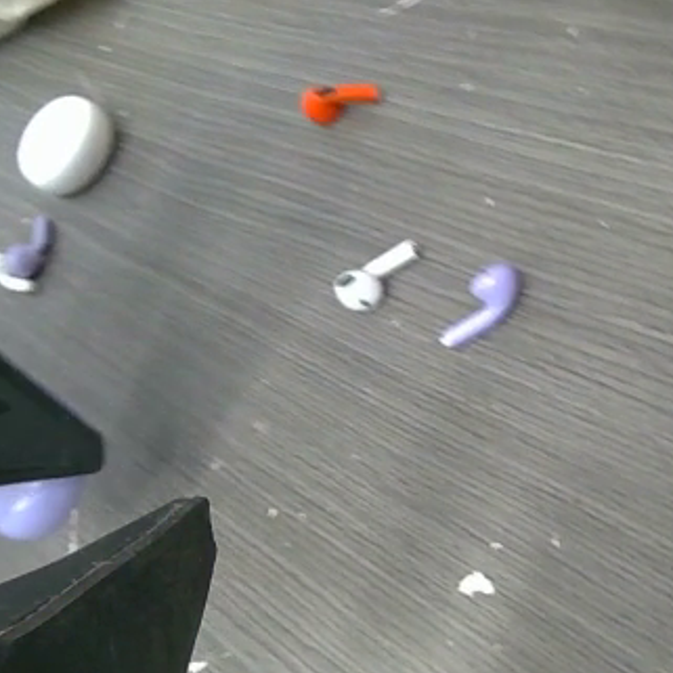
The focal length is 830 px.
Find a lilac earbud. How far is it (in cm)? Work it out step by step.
Location: (495, 286)
Opposite edges: (466, 342), (508, 265)
Span in pixels = sqrt((508 - 466)**2 + (342 - 265)**2) = 88 px
Actual span ~ 2.8 cm
Depth = focal length * actual span / span in pixels = 830 * 2.8 / 88 = 26.4 cm
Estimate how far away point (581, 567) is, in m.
0.231
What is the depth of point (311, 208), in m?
0.323
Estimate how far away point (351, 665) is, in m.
0.254
